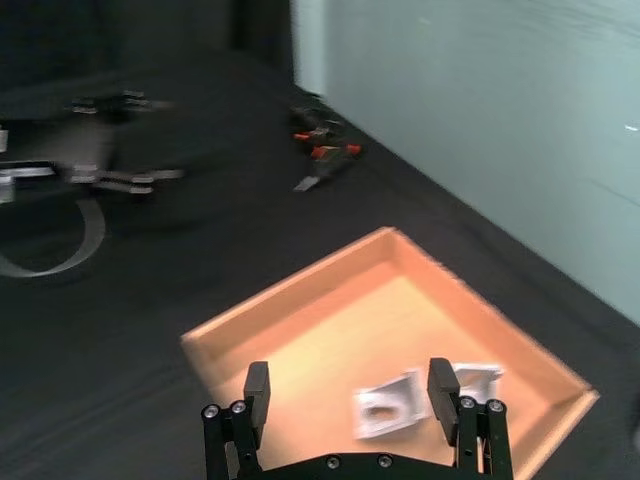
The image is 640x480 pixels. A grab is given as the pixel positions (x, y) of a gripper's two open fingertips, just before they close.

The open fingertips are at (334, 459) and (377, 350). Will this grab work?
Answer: No

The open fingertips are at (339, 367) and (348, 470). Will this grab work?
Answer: No

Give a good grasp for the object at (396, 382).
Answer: [[383, 375], [409, 448]]

